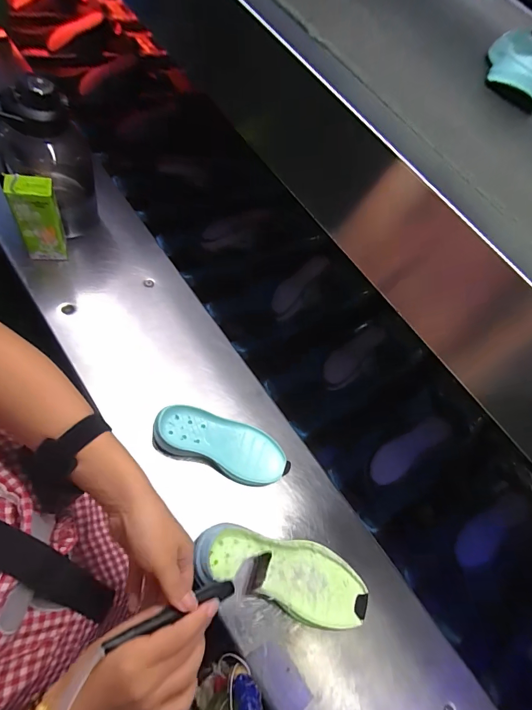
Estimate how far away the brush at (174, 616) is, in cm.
34.6
